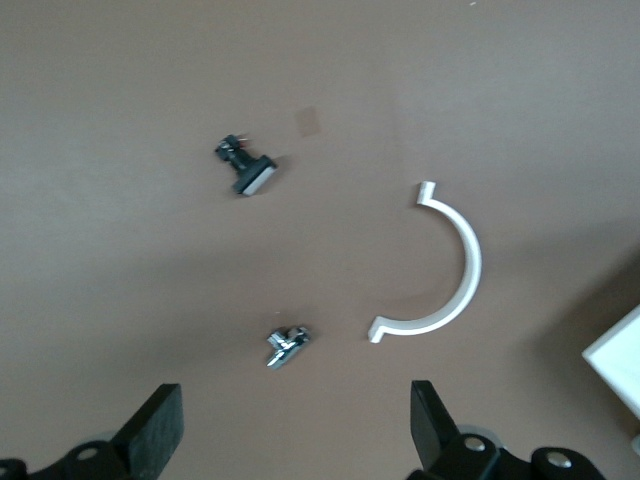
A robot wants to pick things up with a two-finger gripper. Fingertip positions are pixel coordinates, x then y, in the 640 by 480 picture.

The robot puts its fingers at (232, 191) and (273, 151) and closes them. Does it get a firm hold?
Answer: Yes

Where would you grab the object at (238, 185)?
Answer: [[239, 201], [252, 140]]

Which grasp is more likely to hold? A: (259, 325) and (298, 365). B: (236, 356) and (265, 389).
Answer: A

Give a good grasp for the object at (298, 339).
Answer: [[264, 327], [298, 358]]

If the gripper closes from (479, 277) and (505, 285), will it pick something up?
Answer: No

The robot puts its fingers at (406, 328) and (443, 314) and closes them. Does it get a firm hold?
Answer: No

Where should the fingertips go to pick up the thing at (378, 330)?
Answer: [[453, 280], [479, 288]]

